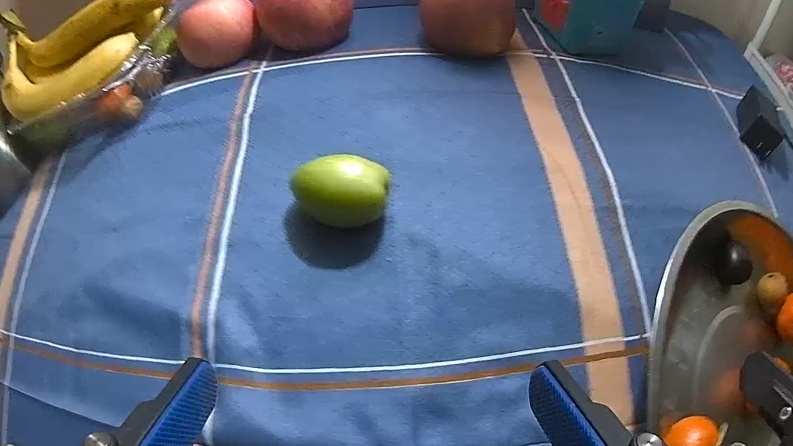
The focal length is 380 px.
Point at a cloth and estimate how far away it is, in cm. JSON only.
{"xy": [374, 359], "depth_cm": 17.0}
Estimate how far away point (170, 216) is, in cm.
21.5
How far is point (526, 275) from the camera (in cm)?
17.7
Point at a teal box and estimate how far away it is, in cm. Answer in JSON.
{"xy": [590, 1], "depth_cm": 20.4}
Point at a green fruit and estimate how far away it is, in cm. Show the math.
Location: (340, 190)
Edge pixels: (291, 191), (387, 191)
Size in pixels = 387 - 291 = 96 px
Physical size ≈ 4.8 cm
Distance from the camera = focal length · physical size / size in pixels = 380 · 4.8 / 96 = 19.0 cm
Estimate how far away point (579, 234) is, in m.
0.184
